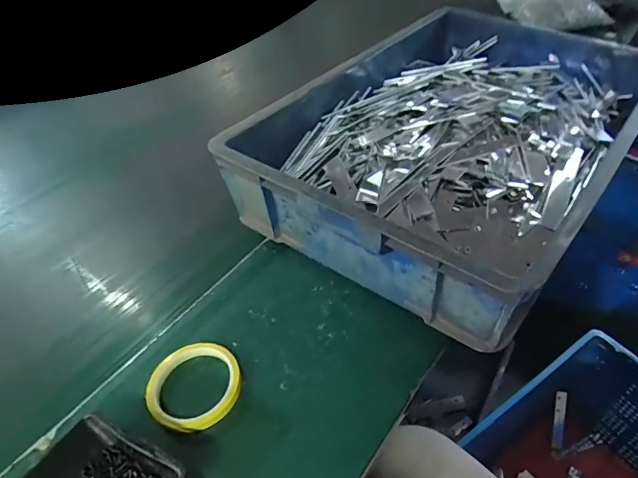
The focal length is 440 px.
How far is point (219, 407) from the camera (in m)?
0.446
